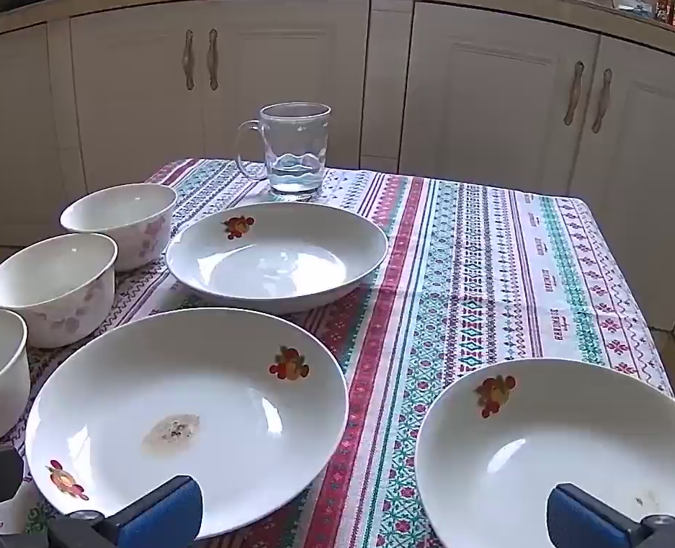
* **the point at <117, 217> observed depth:** 50.8 centimeters
* **the point at <191, 123> or the point at <123, 410> nearer camera:** the point at <123, 410>
* **more distant: the point at <596, 67> or the point at <218, 180>:** the point at <596, 67>
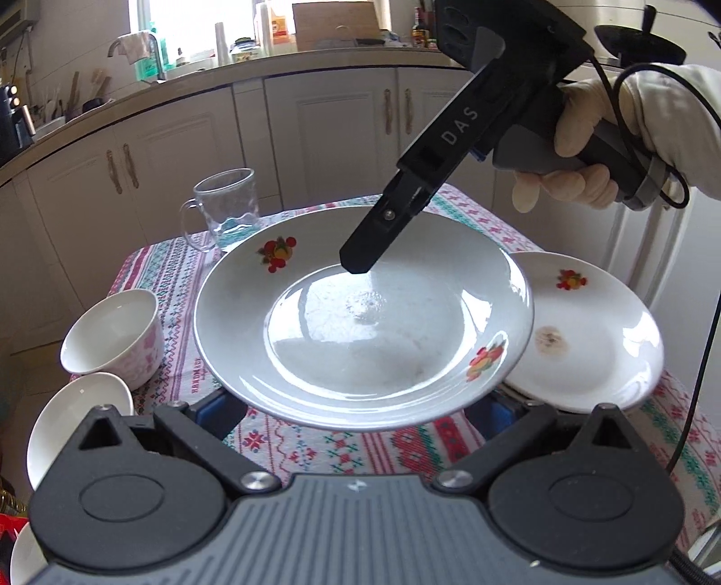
* **the point at <180, 351> observed depth:** 28.7 centimeters
* **the point at <454, 509> or the point at <489, 393> nearer camera:** the point at <454, 509>
* **more distant: the point at <325, 87> or the point at <179, 42>:** the point at <179, 42>
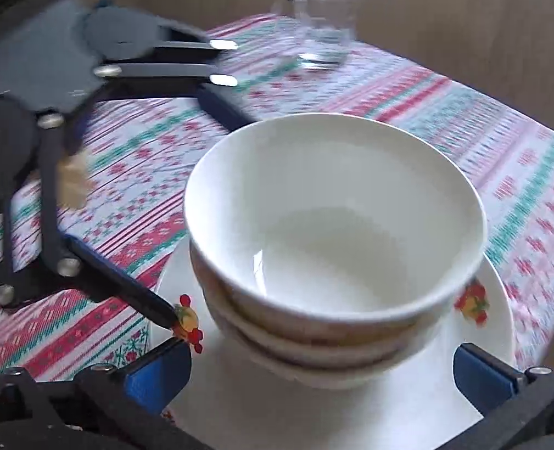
* **the point at <544, 330> observed depth:** 22.6 centimeters
* **the point at <494, 85> or the point at <146, 27> nearer camera:** the point at <146, 27>
* **more distant: the point at <280, 426> or the point at <129, 5>:** the point at <129, 5>
